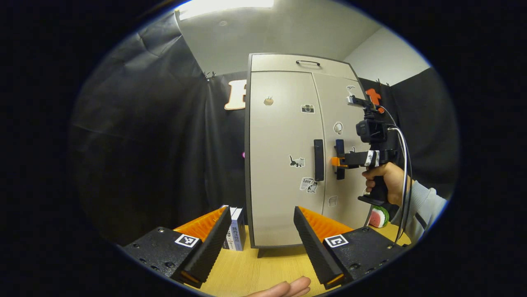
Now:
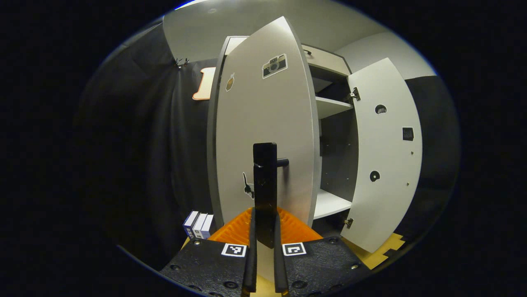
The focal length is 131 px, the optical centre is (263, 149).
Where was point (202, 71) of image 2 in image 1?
[230, 83]
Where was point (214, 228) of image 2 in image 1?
[244, 219]
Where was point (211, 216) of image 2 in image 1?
[239, 209]
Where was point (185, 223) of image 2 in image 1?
hidden
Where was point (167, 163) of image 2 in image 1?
[202, 164]
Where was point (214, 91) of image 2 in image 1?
[248, 104]
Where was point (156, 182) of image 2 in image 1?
[191, 179]
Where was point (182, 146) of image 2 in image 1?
[216, 150]
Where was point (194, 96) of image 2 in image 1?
[226, 106]
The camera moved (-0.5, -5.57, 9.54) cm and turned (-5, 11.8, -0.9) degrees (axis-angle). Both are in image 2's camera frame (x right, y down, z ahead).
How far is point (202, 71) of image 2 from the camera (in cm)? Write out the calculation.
Same point in image 1: (230, 83)
Lens distortion: too large to triangulate
Depth by eye ≈ 70.2 cm
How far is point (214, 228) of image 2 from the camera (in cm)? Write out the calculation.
Same point in image 1: (244, 219)
Lens distortion: too large to triangulate
Depth by eye ≈ 44.9 cm
